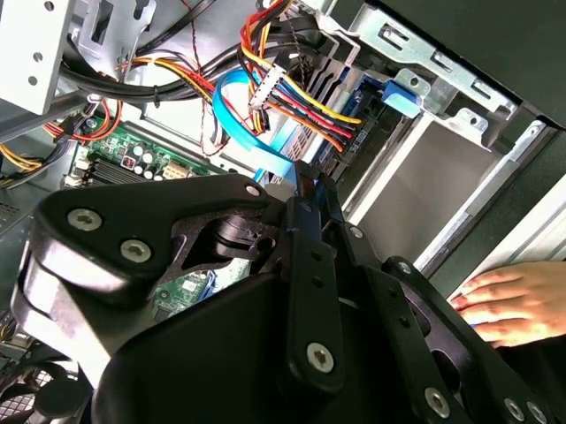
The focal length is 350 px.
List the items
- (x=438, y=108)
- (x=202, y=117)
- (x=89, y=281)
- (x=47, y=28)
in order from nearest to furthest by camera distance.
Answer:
(x=89, y=281) < (x=47, y=28) < (x=438, y=108) < (x=202, y=117)

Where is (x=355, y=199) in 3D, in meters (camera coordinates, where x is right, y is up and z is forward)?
(0.039, 0.006, 0.186)

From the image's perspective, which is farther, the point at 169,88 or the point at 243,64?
the point at 169,88

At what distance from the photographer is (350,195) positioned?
0.18 meters

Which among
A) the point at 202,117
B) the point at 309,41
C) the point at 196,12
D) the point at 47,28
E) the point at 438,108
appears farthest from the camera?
the point at 202,117

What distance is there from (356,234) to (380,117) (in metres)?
0.07

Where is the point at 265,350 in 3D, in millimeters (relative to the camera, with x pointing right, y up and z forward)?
(-3, -28, 70)

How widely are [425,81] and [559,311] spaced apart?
1.174 feet

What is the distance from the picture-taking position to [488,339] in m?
0.39

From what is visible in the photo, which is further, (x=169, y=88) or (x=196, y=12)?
(x=196, y=12)

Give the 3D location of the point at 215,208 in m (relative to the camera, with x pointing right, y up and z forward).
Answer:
(-0.019, 0.000, 0.099)

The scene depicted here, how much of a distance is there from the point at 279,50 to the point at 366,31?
0.334 ft

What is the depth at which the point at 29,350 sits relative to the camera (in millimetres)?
325

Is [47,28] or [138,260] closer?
[138,260]

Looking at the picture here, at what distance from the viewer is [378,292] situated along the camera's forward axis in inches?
3.60

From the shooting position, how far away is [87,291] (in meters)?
0.07

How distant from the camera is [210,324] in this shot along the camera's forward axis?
0.07 meters

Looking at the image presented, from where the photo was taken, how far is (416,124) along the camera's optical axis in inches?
6.57

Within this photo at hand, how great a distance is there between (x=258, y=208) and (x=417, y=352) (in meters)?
0.06

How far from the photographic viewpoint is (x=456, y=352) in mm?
95

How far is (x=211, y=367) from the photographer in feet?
0.20

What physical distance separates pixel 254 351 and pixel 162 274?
0.02m

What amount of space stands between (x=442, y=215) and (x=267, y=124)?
0.15 metres
